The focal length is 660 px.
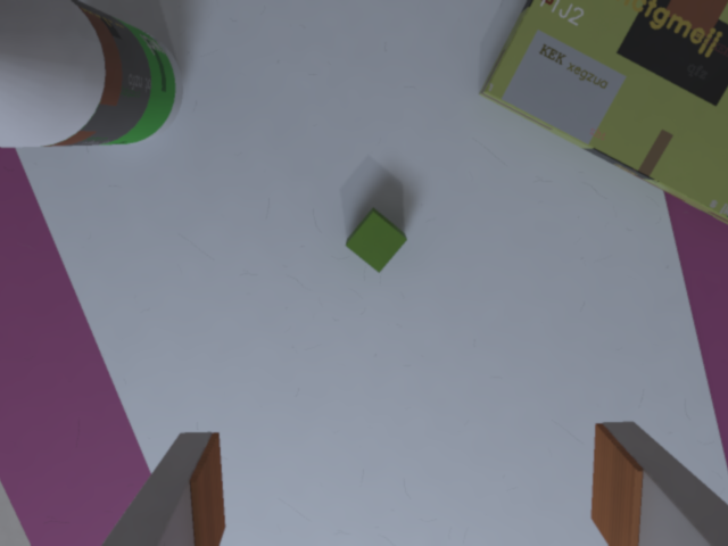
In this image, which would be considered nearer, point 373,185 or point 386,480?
point 373,185

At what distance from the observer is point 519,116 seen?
0.381 metres

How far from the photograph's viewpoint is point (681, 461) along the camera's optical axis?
0.423 metres

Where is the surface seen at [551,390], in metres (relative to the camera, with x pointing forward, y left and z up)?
(0.414, -0.117, -0.074)

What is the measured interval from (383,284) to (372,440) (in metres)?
0.103

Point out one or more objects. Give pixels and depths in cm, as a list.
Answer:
- cube (375, 240): 37.1 cm
- box (680, 91): 35.7 cm
- bottle (29, 71): 22.9 cm

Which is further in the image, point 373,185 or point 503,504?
point 503,504

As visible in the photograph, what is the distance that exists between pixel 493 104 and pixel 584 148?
0.058 meters

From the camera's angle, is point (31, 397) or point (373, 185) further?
point (31, 397)

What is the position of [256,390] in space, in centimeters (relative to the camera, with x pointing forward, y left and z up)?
(41.6, 6.8, -7.5)

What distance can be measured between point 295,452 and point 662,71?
0.311 metres

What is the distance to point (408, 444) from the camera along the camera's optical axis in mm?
422

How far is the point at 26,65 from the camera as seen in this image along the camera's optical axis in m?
0.227

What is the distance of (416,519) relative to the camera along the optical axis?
433 millimetres

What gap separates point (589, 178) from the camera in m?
0.387

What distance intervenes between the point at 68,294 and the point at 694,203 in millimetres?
375

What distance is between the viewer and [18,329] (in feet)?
1.345

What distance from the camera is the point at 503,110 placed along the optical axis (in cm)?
38.0
